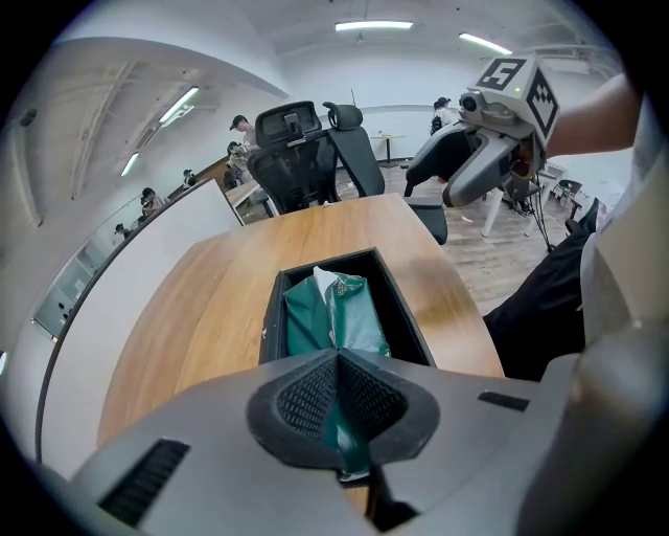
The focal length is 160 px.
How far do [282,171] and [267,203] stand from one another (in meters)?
0.393

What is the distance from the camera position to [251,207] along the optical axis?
3.152 m

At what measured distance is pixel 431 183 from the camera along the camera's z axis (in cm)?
230.2

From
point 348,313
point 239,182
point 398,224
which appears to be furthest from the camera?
point 239,182

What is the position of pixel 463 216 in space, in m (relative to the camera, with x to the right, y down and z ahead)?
(1.557, -0.641, 1.539)

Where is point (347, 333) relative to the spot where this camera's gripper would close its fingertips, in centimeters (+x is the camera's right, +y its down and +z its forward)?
(0.3, 0.0, 1.6)

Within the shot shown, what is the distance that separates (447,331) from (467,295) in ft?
0.249

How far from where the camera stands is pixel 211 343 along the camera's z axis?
0.246 meters

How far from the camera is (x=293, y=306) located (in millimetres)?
154

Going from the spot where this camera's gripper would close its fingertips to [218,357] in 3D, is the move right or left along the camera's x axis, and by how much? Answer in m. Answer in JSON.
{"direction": "left", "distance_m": 0.213}

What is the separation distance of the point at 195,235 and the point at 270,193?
0.492m

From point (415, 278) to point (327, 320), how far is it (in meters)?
0.192

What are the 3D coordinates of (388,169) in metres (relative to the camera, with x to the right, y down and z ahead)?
(1.291, -2.396, 3.298)

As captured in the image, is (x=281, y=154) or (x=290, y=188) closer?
(x=281, y=154)

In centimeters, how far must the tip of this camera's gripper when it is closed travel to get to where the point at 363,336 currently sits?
2.4

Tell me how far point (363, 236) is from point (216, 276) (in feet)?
1.397

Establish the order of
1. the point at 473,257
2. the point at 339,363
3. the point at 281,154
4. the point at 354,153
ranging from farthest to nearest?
the point at 473,257 → the point at 354,153 → the point at 281,154 → the point at 339,363

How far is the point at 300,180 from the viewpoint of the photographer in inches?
32.71

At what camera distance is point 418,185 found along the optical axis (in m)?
2.298

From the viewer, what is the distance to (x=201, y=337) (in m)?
0.260

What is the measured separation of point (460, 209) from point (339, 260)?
2.288m

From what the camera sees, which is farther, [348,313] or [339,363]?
[348,313]

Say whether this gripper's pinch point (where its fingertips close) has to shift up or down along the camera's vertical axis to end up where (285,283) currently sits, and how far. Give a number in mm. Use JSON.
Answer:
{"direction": "up", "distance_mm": 37}

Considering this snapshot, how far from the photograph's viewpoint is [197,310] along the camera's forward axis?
32.1cm

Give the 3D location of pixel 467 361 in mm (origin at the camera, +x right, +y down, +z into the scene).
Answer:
(167, 116, 146)

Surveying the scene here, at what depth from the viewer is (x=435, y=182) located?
230.1cm

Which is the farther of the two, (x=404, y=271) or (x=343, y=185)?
(x=343, y=185)
